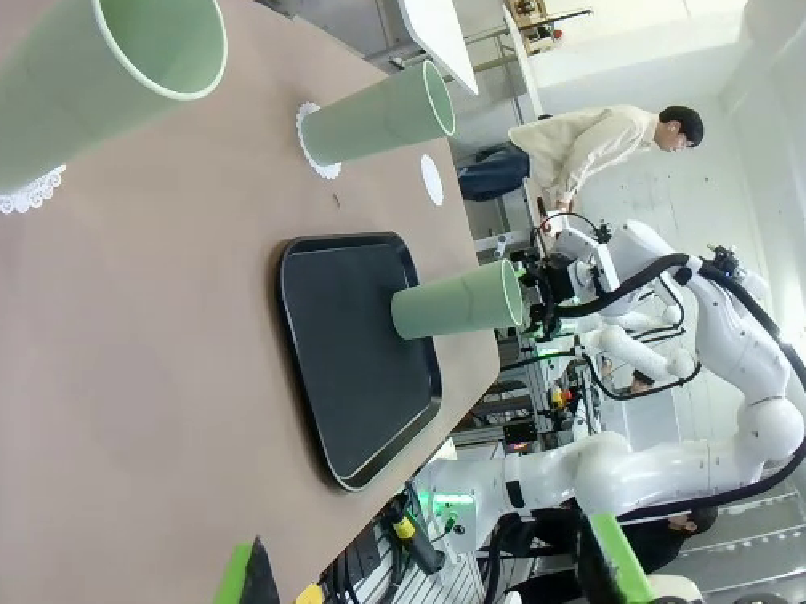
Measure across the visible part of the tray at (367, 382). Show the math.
Physical span ≈ 26.2 cm
Edge pixels: (335, 236), (388, 462)
Apparent span = √((388 − 335)² + (462 − 236)²) = 232 px
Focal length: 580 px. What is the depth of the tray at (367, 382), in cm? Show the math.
Distance = focal length × physical span / apparent span = 580 × 26.2 / 232 = 65.5 cm
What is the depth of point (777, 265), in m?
3.847
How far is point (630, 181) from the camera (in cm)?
455.6
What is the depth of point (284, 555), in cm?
45.3
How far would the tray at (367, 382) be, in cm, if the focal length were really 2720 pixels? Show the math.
Distance = focal length × physical span / apparent span = 2720 × 26.2 / 232 = 307.2 cm
